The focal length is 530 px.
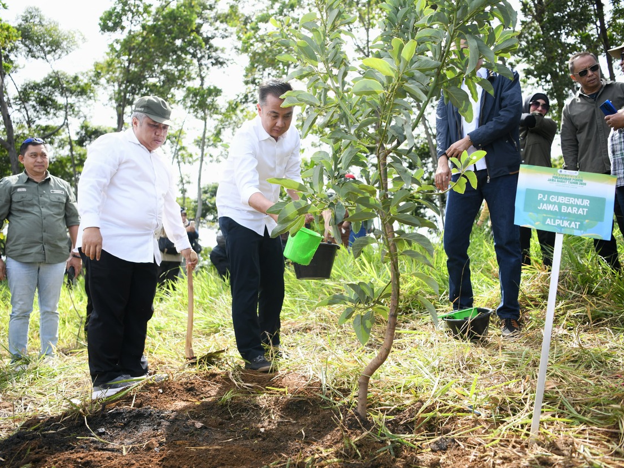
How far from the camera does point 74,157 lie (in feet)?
64.5

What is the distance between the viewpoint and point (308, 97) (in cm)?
207

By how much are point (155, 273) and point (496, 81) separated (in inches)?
99.8

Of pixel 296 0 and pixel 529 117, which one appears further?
pixel 296 0

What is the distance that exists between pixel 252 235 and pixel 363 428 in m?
1.44

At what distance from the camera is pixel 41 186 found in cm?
448

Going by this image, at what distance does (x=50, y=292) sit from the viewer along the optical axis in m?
4.43

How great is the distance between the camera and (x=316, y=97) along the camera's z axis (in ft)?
7.00

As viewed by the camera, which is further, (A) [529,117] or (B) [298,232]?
(A) [529,117]

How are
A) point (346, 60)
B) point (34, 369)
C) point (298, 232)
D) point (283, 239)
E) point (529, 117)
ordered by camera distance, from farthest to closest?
point (283, 239), point (529, 117), point (34, 369), point (298, 232), point (346, 60)

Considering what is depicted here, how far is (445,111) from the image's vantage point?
12.0 feet

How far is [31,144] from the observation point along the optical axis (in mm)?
4410

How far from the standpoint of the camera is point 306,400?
2.65 m

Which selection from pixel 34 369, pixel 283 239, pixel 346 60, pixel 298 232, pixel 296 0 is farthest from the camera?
pixel 296 0

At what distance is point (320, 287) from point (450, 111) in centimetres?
223

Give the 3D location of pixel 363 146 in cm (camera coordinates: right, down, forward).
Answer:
(20, -34, 207)

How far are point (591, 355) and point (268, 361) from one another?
179cm

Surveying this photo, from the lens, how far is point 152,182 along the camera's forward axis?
3235 millimetres

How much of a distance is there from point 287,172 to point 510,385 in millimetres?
1912

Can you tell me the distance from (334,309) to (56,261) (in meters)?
2.35

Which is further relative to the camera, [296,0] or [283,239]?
[296,0]

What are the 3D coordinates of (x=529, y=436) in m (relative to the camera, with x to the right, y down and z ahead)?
(0.85, 0.79, 2.06)

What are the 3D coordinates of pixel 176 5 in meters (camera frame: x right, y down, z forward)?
(-4.36, -7.31, 17.03)
